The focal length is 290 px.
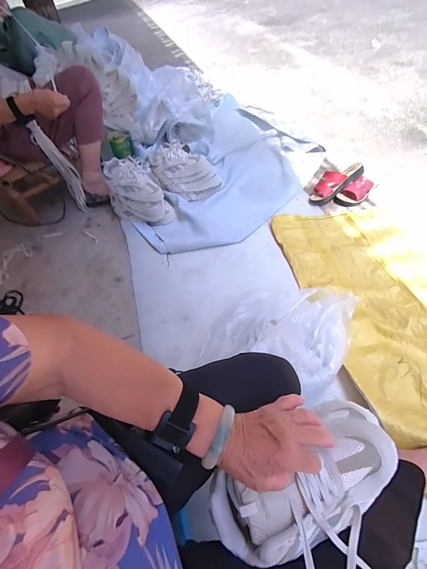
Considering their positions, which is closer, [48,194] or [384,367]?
[384,367]

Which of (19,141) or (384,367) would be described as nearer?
(384,367)

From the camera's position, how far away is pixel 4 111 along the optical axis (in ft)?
2.818

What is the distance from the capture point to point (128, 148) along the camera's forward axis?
1.306 metres

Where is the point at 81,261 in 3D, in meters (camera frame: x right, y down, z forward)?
(-0.509, -0.087, 1.095)

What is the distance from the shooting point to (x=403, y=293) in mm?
874

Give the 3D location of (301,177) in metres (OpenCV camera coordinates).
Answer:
(0.385, -0.468, 1.255)

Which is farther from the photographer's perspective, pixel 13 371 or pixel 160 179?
pixel 160 179

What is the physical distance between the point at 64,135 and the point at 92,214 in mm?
313

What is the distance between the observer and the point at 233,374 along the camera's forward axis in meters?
0.469

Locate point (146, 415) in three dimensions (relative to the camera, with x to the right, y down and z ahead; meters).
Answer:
(-0.066, 0.130, 0.283)

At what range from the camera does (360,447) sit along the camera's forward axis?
0.343 metres

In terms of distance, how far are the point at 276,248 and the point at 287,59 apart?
6.144ft

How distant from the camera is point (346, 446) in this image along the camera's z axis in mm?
349

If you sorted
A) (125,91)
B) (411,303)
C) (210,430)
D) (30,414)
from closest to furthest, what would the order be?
(210,430)
(30,414)
(411,303)
(125,91)

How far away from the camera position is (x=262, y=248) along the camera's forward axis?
103.6 centimetres

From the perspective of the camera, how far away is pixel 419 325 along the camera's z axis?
0.800 meters

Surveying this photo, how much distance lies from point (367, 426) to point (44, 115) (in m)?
1.183

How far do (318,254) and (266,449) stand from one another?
83.0 centimetres

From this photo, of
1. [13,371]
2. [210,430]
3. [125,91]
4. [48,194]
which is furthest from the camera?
[48,194]

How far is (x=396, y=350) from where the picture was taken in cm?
78.2

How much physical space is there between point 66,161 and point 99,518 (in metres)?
1.184

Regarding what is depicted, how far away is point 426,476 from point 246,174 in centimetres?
114.7
